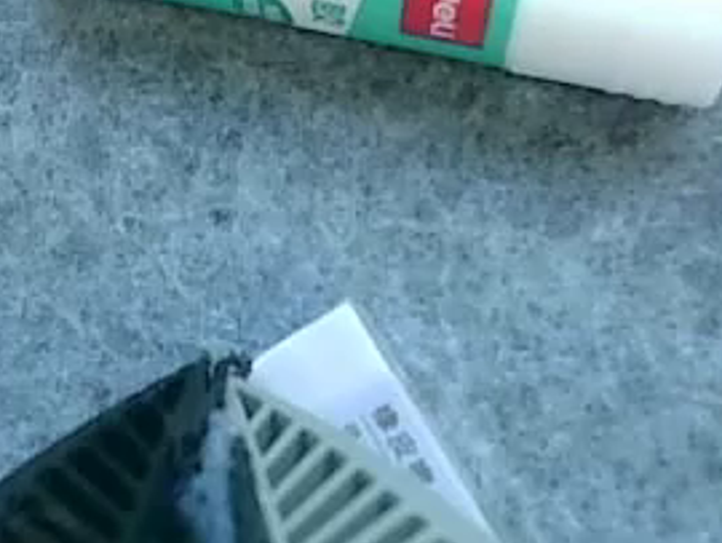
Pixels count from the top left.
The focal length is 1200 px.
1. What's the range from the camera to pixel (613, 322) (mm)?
137
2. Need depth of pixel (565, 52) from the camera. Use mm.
129
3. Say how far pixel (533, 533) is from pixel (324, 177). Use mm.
46
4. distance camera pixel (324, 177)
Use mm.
140
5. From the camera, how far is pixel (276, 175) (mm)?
141
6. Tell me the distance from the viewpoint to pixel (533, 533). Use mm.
138
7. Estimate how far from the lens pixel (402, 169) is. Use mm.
140
